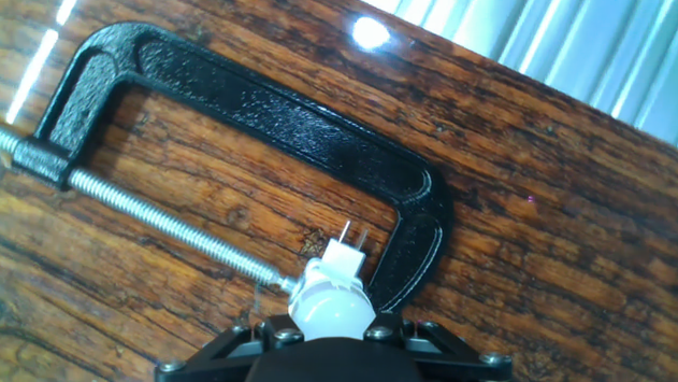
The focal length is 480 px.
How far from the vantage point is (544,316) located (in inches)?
14.71

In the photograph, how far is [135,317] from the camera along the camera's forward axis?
0.359m

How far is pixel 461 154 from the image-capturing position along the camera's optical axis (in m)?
0.368

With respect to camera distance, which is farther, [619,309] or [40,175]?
[619,309]

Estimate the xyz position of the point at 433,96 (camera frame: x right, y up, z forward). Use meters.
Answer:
(0.072, 0.072, 0.367)

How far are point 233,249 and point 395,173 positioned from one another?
0.425 feet

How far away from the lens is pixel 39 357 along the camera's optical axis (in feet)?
1.167

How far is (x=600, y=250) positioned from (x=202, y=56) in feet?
1.089

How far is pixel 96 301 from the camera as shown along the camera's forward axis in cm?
35.8

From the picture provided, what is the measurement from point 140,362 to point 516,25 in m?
0.378

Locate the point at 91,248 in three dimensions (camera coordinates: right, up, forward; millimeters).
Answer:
(-180, -41, 357)

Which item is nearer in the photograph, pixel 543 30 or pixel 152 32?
pixel 152 32

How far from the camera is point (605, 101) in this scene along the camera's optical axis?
0.376 m

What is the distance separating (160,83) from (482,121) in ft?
0.783

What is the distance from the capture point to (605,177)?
1.229ft

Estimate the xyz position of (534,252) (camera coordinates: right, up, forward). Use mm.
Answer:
(150, -47, 373)

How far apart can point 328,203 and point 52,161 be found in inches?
7.54

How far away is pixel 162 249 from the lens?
35.9 centimetres

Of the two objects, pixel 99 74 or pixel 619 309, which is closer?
pixel 99 74

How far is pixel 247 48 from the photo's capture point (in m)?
0.361

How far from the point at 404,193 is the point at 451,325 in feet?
0.355
